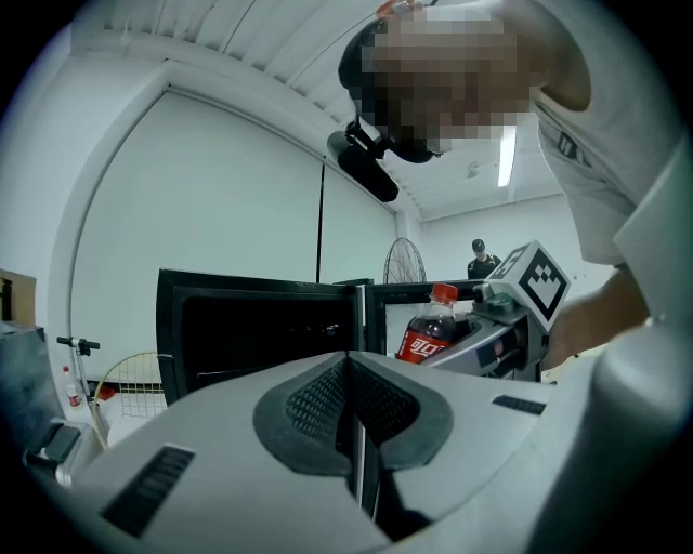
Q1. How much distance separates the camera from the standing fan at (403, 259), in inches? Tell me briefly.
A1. The standing fan at (403, 259) sits 107.7 inches from the camera.

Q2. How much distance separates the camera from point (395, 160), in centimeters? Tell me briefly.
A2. The range from the camera to point (395, 160) is 196.9 centimeters.

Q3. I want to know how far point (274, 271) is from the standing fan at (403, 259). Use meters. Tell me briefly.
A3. Taking depth into account, point (274, 271) and the standing fan at (403, 259) are 2.188 meters apart.

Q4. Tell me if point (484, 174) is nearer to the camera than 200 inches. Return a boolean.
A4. True

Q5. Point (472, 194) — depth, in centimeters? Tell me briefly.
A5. Measured from the camera, point (472, 194) is 245.3 centimeters away.

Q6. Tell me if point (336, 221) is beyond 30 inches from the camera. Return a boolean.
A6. True

